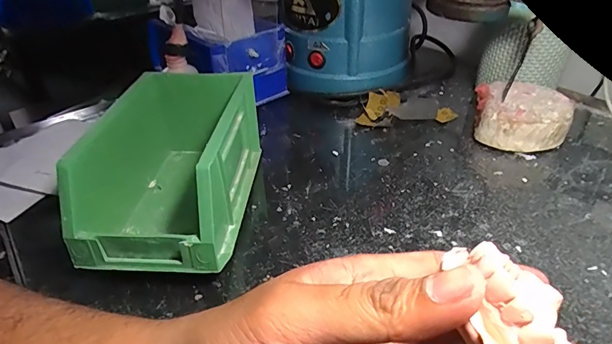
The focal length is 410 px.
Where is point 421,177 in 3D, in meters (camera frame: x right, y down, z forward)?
(0.106, 0.005, 0.374)

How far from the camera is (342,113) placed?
18.79 inches

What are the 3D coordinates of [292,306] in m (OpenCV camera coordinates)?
(-0.005, 0.044, 0.134)

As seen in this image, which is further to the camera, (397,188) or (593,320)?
(397,188)

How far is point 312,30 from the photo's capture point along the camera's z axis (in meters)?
0.465

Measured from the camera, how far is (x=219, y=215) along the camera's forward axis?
0.300 meters

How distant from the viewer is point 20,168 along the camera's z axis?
379mm

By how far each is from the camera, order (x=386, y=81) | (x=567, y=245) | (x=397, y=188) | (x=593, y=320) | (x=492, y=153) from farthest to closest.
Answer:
(x=386, y=81) > (x=492, y=153) > (x=397, y=188) > (x=567, y=245) > (x=593, y=320)

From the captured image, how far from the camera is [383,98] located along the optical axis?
463mm

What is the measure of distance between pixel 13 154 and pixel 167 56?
0.600 feet

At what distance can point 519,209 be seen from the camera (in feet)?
1.101

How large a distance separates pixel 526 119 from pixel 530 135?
1.6 centimetres

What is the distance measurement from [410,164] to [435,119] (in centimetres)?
8.8

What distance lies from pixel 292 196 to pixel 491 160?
0.196 meters

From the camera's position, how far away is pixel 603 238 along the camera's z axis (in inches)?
12.14

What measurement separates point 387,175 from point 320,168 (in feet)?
0.206

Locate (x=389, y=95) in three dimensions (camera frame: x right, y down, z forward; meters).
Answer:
(0.093, -0.086, 0.457)

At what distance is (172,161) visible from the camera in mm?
402

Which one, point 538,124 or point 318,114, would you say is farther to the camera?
point 318,114

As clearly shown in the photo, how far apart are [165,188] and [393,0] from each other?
312 millimetres

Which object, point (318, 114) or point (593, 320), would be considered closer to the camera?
point (593, 320)

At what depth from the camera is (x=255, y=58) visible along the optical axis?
452 mm

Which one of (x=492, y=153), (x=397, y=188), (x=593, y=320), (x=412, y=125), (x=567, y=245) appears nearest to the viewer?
(x=593, y=320)
